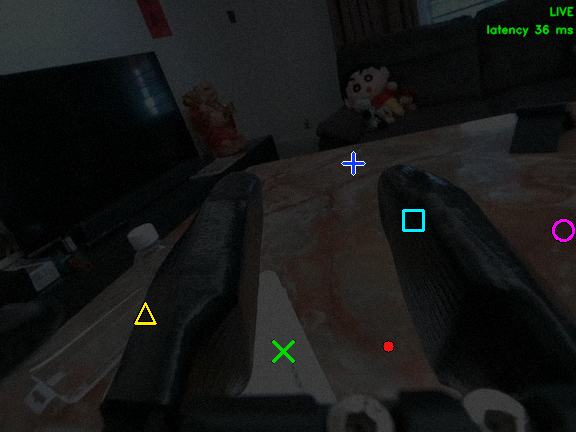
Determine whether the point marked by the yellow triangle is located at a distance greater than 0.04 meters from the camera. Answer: Yes
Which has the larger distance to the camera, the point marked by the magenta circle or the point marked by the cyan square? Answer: The point marked by the magenta circle
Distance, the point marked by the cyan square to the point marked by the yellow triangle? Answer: ~0.05 meters
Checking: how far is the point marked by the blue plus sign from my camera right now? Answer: ~0.78 meters
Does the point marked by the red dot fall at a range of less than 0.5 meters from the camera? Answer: Yes
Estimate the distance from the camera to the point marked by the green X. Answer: ~0.33 meters
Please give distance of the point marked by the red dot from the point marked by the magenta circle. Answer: ~0.23 meters
